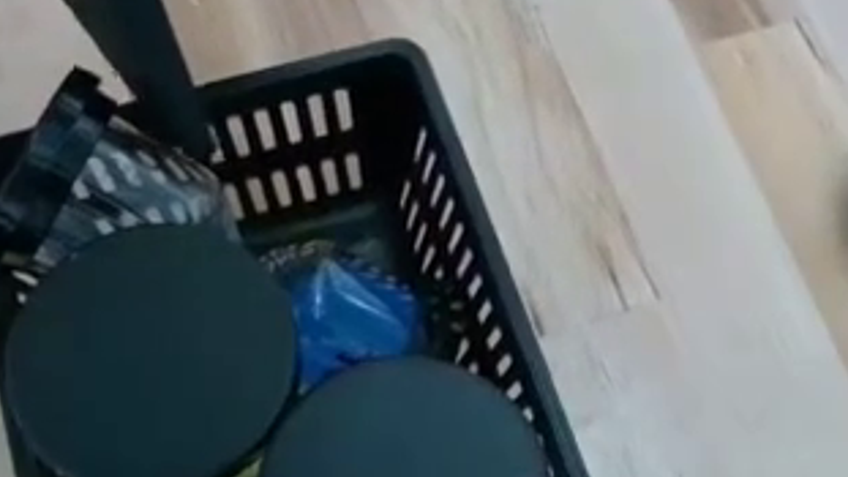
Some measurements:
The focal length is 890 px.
From where this photo was taken, how far away is the black disc located at 154,328? (in cm) Format: JSON
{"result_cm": 14.2}
need width of the black disc located at 154,328
(in cm) Format: JSON
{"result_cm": 4.5}
